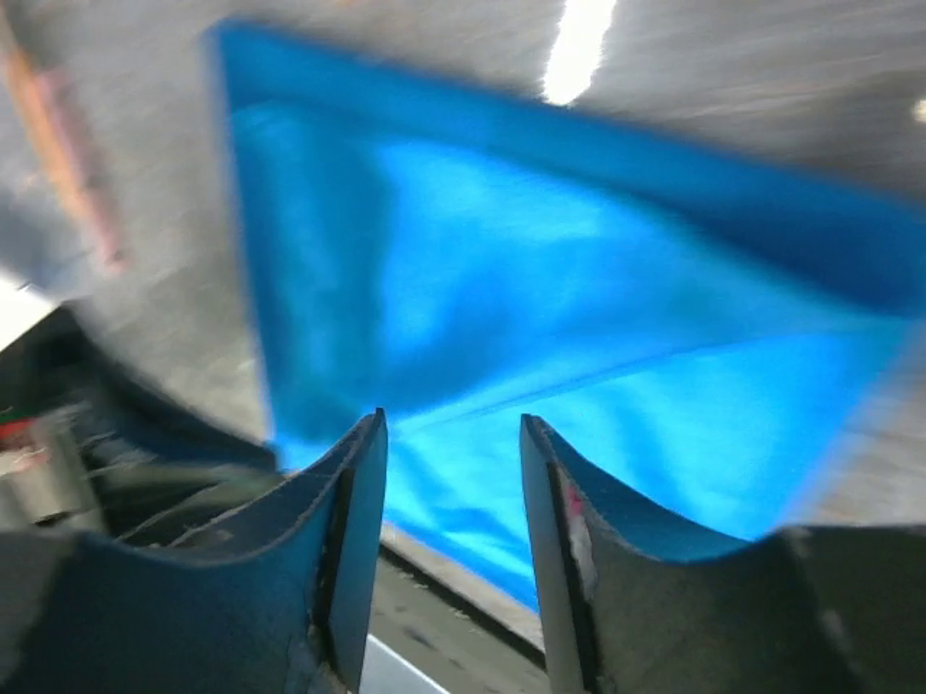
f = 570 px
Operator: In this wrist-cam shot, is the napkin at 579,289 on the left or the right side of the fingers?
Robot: I'd say right.
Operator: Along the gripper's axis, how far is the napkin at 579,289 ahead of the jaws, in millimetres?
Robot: Estimated 54 millimetres.
